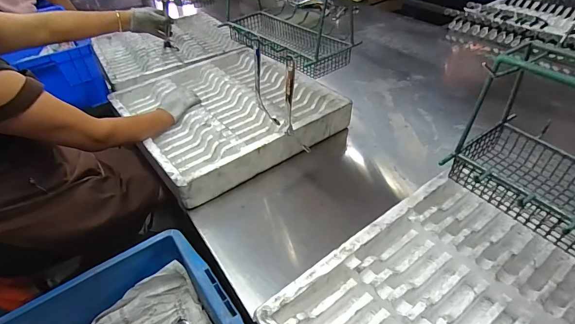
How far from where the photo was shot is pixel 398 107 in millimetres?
1086

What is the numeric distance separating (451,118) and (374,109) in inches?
8.63

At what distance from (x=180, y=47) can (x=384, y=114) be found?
804 mm

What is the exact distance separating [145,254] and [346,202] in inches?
17.82

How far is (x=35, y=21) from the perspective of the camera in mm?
839

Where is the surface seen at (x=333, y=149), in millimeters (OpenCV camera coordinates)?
(128, -34, 972)

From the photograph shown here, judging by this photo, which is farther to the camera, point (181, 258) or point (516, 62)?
point (181, 258)

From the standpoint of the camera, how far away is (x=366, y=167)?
0.906 meters

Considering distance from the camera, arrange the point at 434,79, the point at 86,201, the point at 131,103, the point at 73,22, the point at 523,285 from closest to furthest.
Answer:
the point at 523,285 < the point at 86,201 < the point at 73,22 < the point at 131,103 < the point at 434,79

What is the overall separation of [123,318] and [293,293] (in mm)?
324

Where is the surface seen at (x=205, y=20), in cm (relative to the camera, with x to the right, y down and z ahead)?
(-36.7, -63.3, 153.2)

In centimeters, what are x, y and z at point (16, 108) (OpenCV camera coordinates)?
(-49.4, -9.7, 60.3)

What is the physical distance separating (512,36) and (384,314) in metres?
1.278

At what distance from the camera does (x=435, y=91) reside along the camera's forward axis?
1.163 m

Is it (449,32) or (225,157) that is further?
(449,32)

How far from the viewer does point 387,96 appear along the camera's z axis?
114.7 centimetres

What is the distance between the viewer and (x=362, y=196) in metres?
0.828

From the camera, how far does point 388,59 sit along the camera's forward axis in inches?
51.92

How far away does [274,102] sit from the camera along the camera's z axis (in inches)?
40.01

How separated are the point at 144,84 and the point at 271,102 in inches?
18.12

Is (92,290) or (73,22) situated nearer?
(92,290)

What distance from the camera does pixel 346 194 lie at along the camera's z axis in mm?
839

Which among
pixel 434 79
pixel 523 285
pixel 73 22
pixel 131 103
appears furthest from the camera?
pixel 434 79
